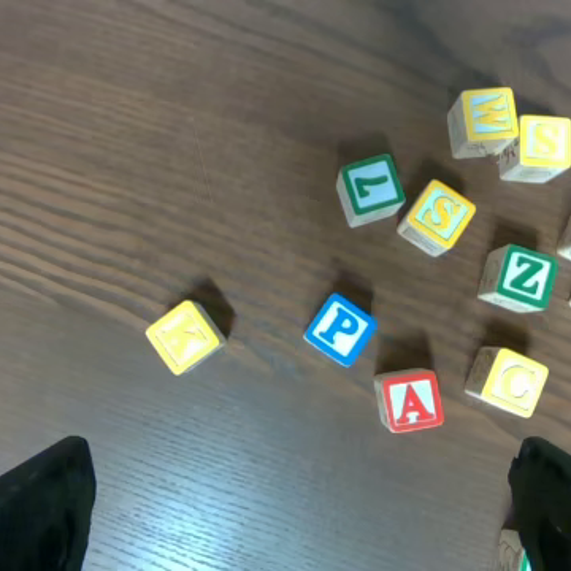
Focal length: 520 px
Q: Give your best guess for how wide the blue block located at (343,327) is. [cm] Number only.
A: 3.1
Q: Please work out how wide the yellow block located at (184,335) is. [cm] Number only.
A: 3.2
Q: Compute the depth of the blue block located at (343,327) in camera coordinates. [cm] Number only.
A: 28.0
